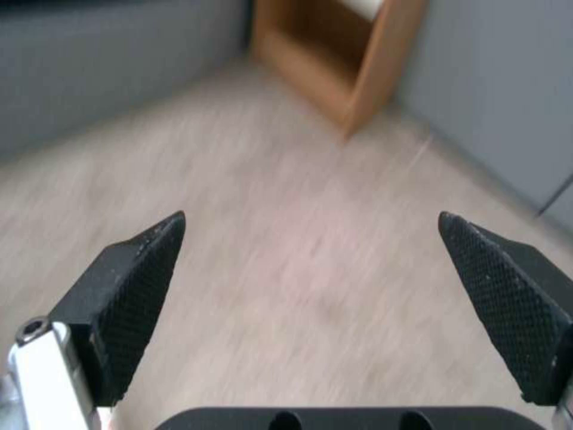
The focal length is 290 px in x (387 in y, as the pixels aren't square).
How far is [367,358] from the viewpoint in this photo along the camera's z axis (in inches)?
19.23

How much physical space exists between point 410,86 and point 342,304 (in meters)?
0.733

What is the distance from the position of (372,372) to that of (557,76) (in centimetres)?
81.5

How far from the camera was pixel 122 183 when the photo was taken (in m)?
0.547

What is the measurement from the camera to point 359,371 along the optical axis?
0.471 m

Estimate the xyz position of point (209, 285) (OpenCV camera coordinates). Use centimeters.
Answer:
(-12.7, 8.8, 48.0)

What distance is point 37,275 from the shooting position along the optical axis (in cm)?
41.8

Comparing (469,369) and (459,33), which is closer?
(469,369)

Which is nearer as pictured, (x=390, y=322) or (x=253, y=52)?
(x=390, y=322)

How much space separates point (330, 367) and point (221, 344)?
0.172 metres

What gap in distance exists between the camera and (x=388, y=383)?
0.473 m

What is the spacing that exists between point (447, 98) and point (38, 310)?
43.21 inches

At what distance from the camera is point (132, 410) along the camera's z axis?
35.9 centimetres

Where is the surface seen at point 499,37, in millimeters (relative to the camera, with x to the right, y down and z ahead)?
(604, -378, 819)

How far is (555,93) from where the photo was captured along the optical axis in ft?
2.603

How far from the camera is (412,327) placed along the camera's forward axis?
55.0 centimetres

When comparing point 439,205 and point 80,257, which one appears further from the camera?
point 439,205

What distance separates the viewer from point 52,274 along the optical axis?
0.423 m

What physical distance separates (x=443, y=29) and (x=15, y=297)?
3.644 feet

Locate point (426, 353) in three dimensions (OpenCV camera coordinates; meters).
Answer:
(0.255, 0.189, 0.527)

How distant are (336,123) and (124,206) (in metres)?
0.601
